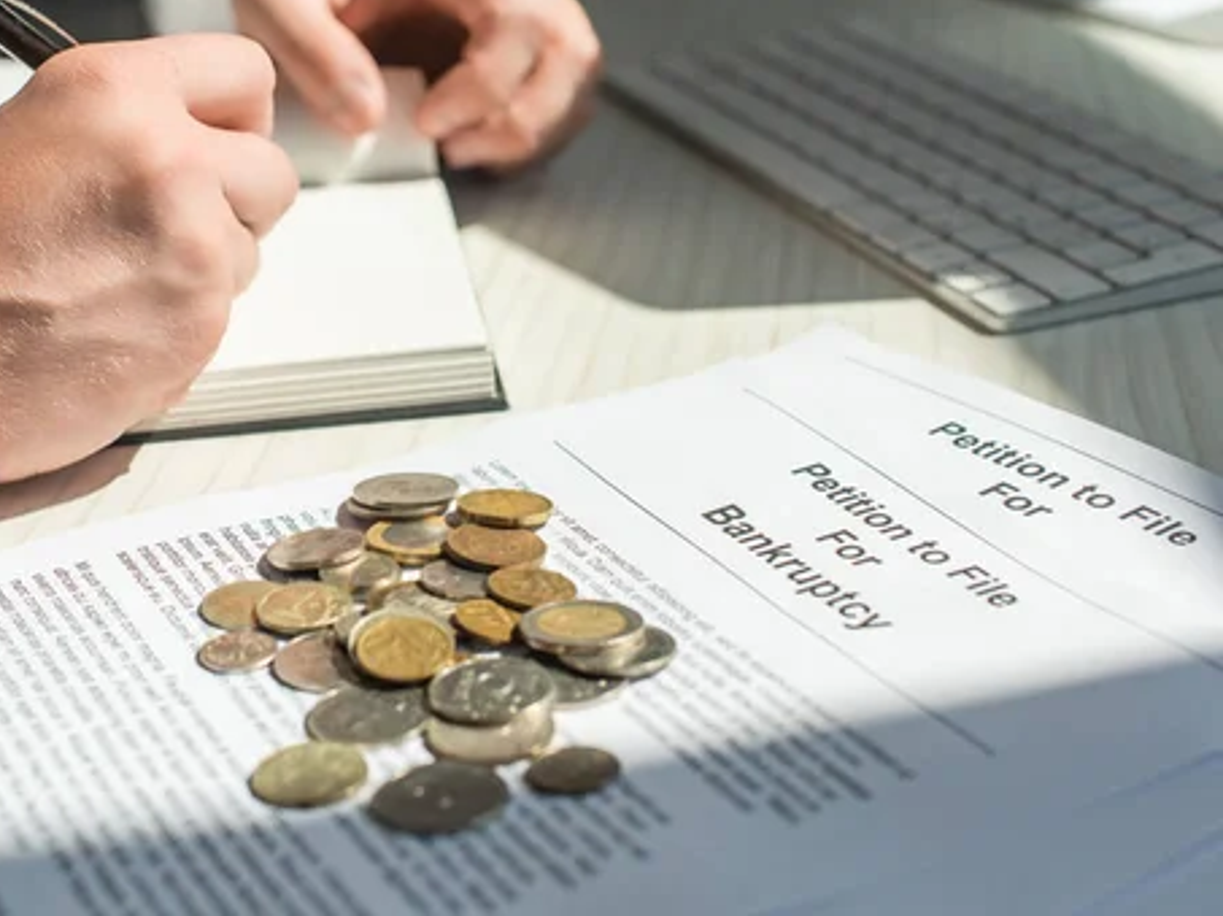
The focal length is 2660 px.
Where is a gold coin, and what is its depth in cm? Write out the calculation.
Position in the image: (581, 628)
Edges: (522, 628), (641, 625)
Apparent size = √((641 − 522)² + (628 − 625)²) = 119 px
Real size ≈ 2.4 cm
Distance = focal length × real size / apparent size = 2660 × 2.4 / 119 = 53.6 cm
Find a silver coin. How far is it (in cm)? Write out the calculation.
Position in the image: (438, 798)
Edges: (368, 809), (506, 790)
Apparent size = √((506 − 368)² + (809 − 790)²) = 139 px
Real size ≈ 2.6 cm
Distance = focal length × real size / apparent size = 2660 × 2.6 / 139 = 49.8 cm
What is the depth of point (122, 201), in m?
0.61
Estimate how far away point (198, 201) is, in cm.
62.0
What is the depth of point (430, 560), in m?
0.57
